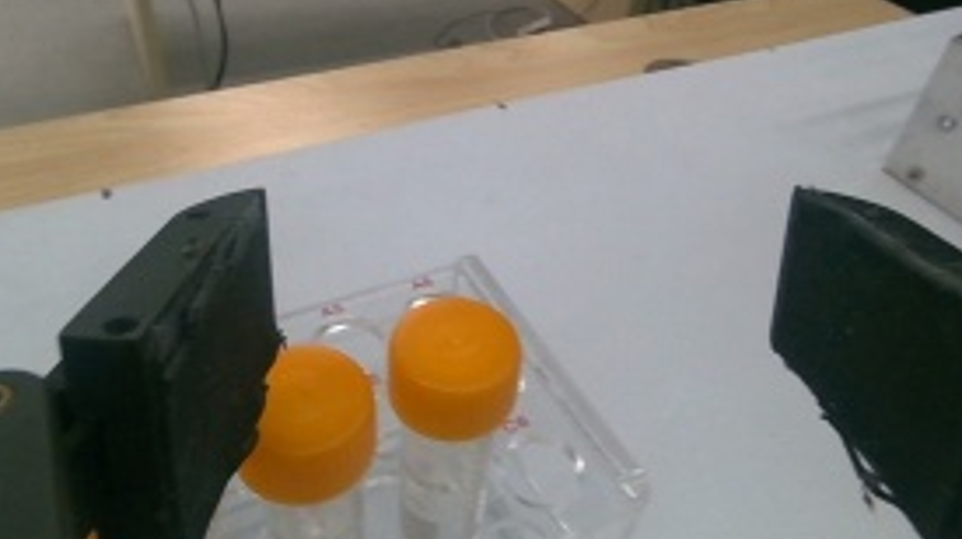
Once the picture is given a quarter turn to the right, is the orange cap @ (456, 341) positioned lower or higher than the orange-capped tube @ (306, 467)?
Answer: lower
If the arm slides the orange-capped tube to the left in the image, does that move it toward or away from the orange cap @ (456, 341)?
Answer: away from
